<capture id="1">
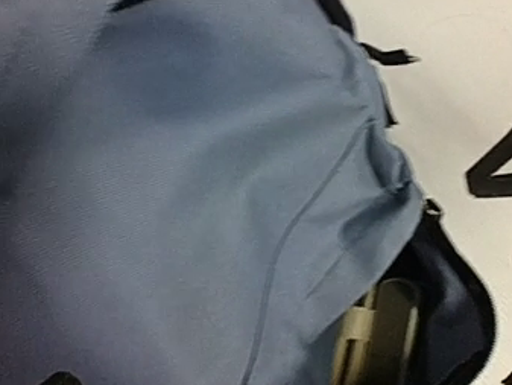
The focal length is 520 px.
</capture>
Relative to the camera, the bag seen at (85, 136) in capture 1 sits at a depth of 0.16 metres.
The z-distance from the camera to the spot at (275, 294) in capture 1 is 0.25 metres.
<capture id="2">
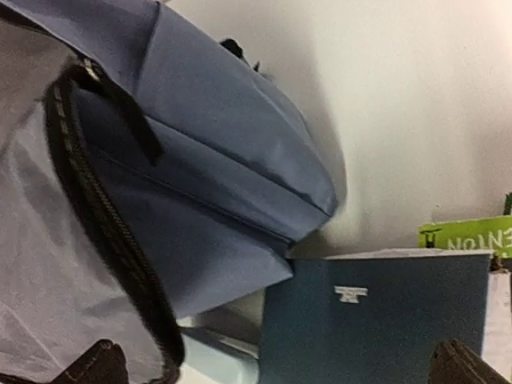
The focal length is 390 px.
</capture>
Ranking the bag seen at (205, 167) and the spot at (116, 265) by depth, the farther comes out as the bag seen at (205, 167).
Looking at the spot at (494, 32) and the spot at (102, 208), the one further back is the spot at (494, 32).
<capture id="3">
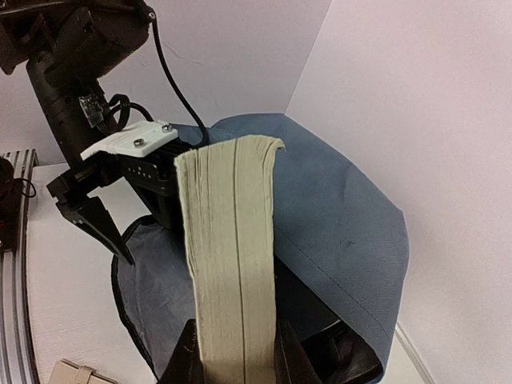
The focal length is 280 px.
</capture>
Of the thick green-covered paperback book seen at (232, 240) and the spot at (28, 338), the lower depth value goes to the thick green-covered paperback book seen at (232, 240).
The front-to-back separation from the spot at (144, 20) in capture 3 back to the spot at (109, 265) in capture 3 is 0.30 metres.
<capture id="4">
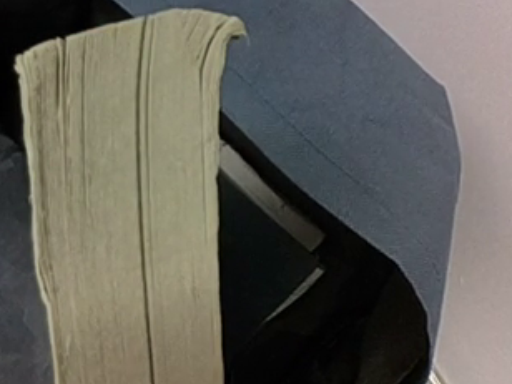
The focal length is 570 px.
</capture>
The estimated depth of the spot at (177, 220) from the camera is 0.08 metres.
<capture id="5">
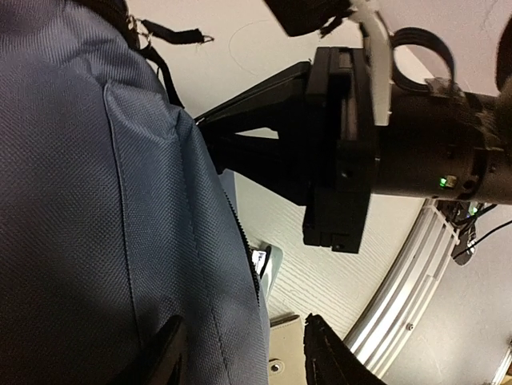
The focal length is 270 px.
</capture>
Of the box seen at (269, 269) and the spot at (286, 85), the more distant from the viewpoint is the box seen at (269, 269).
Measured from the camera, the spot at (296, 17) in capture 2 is 0.39 metres away.
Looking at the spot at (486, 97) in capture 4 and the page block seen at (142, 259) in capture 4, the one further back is the spot at (486, 97) in capture 4.
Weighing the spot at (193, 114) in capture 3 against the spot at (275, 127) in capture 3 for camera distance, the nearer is the spot at (275, 127) in capture 3.
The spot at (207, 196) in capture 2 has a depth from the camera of 0.22 metres.
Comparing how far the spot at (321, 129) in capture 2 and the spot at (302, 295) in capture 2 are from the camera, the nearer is the spot at (302, 295) in capture 2.
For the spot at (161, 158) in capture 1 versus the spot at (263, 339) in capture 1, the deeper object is the spot at (263, 339) in capture 1.
